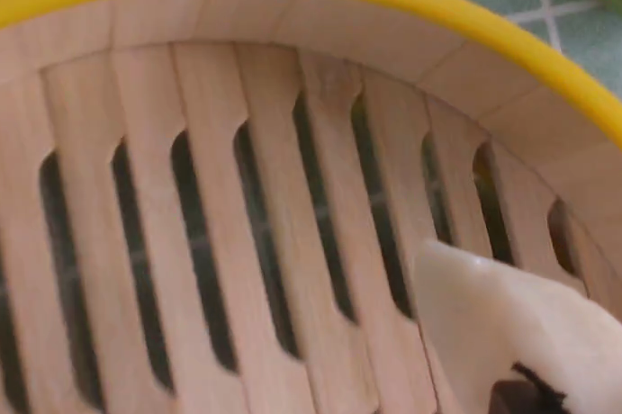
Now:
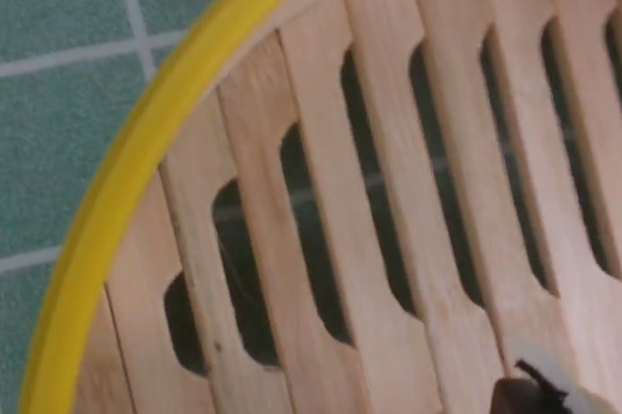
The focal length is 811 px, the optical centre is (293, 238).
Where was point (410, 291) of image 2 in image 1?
[25, 397]
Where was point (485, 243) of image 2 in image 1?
[108, 348]
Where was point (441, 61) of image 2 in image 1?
[71, 173]
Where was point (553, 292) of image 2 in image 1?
[170, 393]
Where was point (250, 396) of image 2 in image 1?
out of view
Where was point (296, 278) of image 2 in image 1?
out of view
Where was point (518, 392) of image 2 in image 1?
on the gripper
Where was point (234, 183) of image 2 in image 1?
out of view
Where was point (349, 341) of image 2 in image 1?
out of view
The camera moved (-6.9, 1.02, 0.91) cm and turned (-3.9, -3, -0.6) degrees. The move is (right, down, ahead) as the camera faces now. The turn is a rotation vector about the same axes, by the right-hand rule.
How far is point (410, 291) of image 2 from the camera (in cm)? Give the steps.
Match in image 1: (25, 397)
Lens distortion: small
With the camera's turn undone = (25, 397) rotated by (3.9, 3, 0.6) degrees = (73, 336)
Parallax in x = 73 - 410 = -337 px
Pixels from centre = 73 - 293 = -220 px
Depth = (focal length · move right - pixels from centre · move ahead) / parallax = (811 · (-6.9) - (-220) · 0.91) / (-337) = (-5595.9 - (-200.2)) / (-337) = -5395.7 / (-337) = 16.0 cm
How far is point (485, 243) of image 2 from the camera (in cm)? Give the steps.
Match in image 1: (108, 348)
Lens distortion: small
With the camera's turn undone = (108, 348) rotated by (3.9, 3, 0.6) degrees = (152, 290)
Parallax in x = 152 - 485 = -333 px
Pixels from centre = 152 - 293 = -141 px
Depth = (focal length · move right - pixels from centre · move ahead) / parallax = (811 · (-6.9) - (-141) · 0.91) / (-333) = (-5595.9 - (-128.31)) / (-333) = -5467.59 / (-333) = 16.4 cm
